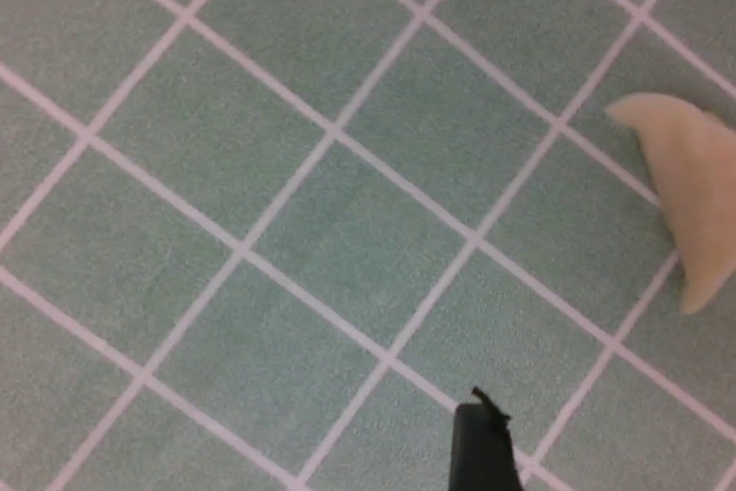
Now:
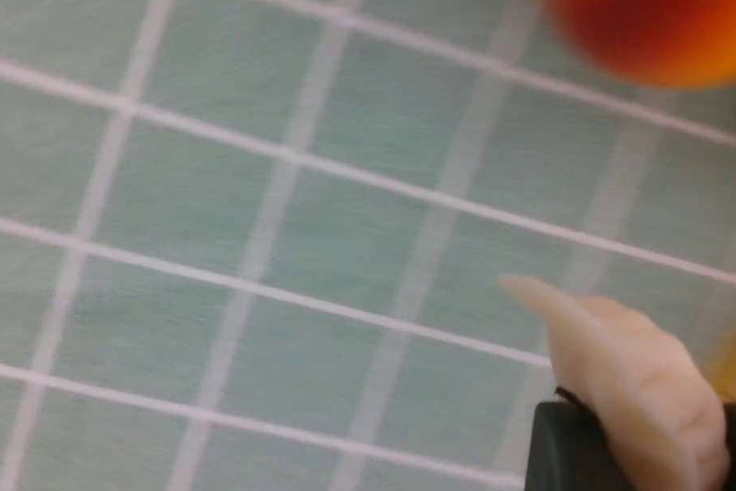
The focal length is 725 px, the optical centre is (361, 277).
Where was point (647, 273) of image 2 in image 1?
out of view
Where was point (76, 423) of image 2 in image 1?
[339, 191]
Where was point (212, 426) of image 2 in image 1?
[466, 251]
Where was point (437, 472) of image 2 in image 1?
[664, 389]
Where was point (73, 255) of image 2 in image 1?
[407, 26]
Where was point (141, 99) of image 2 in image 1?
out of view
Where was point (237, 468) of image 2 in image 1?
[474, 303]
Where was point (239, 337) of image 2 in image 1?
[528, 172]
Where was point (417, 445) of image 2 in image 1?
[655, 353]
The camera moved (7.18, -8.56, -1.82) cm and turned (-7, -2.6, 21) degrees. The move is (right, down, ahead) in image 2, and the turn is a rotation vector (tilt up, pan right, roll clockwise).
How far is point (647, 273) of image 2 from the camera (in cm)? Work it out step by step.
In image 1: out of view, so can't triangulate
Depth ~ 21.6 cm
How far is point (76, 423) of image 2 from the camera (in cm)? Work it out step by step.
In image 1: (339, 191)
Lens distortion: small
With the camera's turn undone = (339, 191) rotated by (7, 2.6, -21) degrees = (325, 110)
Parallax in y = 110 - 423 = -313 px
Pixels from centre = 110 - 277 = -167 px
Depth = (focal length * move down - pixels from centre * move ahead) / parallax = (725 * (-8.56) - (-167) * (-1.82)) / (-313) = (-6206 - 303.94) / (-313) = -6509.94 / (-313) = 20.8 cm
